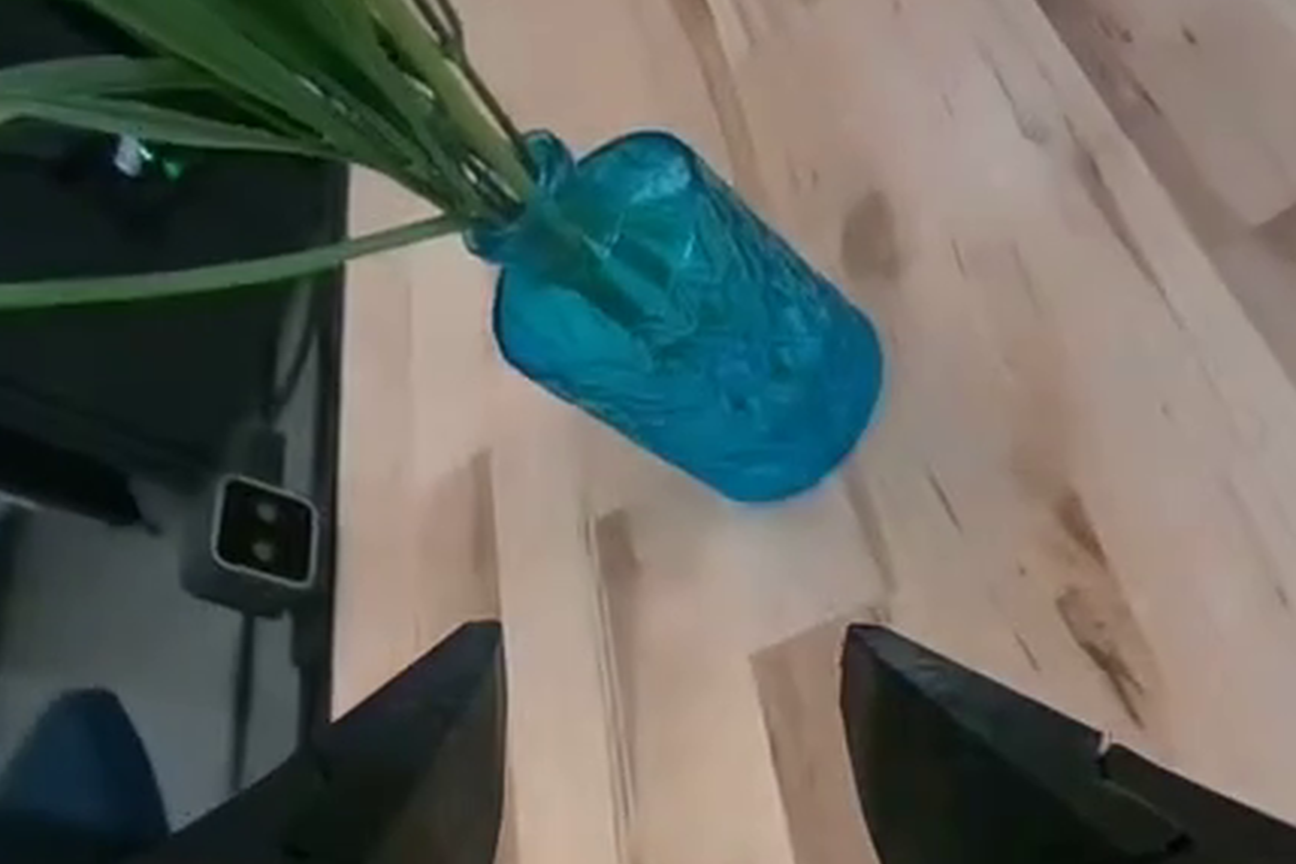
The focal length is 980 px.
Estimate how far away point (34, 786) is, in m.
1.294
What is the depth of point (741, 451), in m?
0.243
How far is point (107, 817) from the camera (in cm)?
124.2
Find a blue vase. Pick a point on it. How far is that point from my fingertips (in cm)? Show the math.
Where the fingertips would meet: pixel (690, 657), depth ≈ 10.9 cm
Blue vase: pixel (675, 321), depth ≈ 21.1 cm
Ahead = object depth - fingertip depth = 21.1 - 10.9 = 10.2 cm
Right of the fingertips ≈ 0.7 cm
Down from the fingertips ≈ -5.5 cm
Total distance = sqrt(ahead^2 + right^2 + down^2) = sqrt(10.2^2 + 0.7^2 + (-5.5)^2) = 11.6 cm
